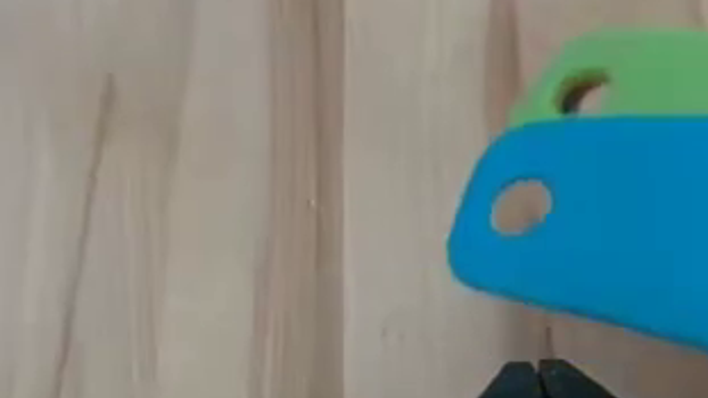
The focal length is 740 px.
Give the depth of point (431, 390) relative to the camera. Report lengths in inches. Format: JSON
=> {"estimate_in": 6.2}
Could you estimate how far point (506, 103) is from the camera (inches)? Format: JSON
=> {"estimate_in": 7.2}
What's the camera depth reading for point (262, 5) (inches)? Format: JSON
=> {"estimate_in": 8.8}
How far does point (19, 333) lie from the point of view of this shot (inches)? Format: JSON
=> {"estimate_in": 7.9}
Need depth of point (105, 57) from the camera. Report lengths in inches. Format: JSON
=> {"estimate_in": 9.3}
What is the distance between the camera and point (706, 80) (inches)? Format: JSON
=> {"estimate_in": 4.2}
